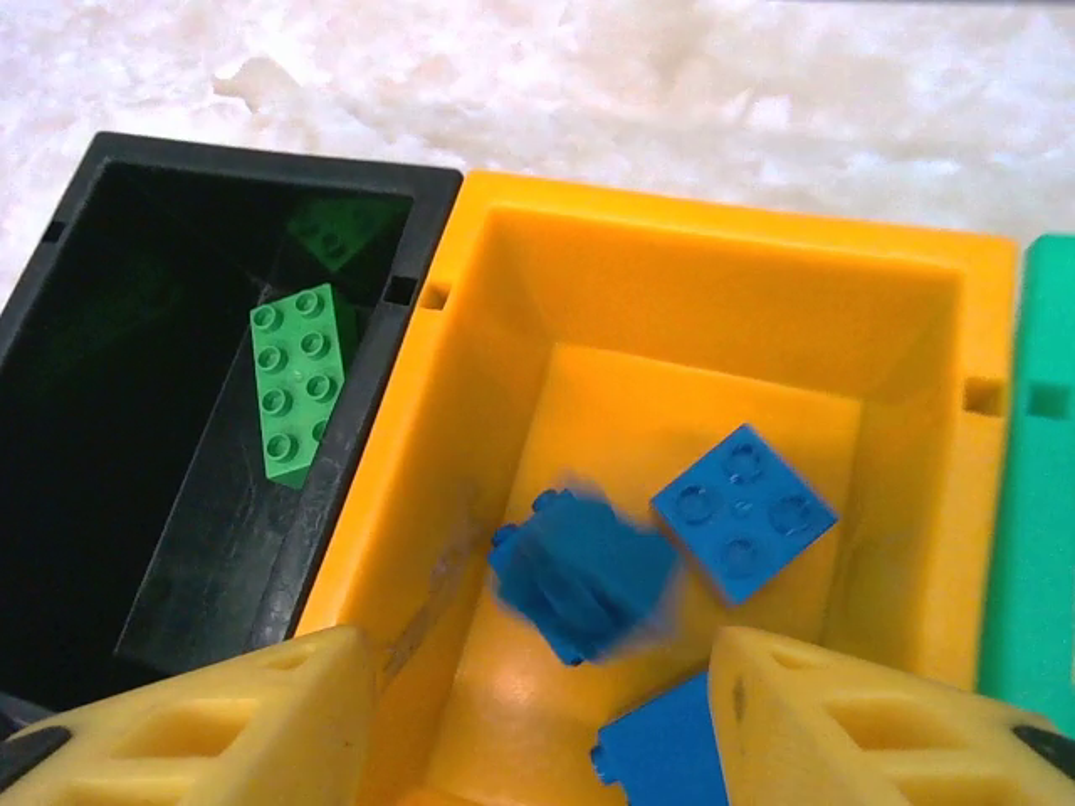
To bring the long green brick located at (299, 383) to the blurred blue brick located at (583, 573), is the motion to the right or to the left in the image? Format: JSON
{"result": "right"}
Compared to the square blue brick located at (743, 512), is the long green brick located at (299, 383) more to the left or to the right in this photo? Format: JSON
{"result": "left"}
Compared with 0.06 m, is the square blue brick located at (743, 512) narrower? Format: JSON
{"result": true}
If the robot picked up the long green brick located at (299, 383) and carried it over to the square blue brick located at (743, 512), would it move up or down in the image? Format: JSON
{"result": "down"}
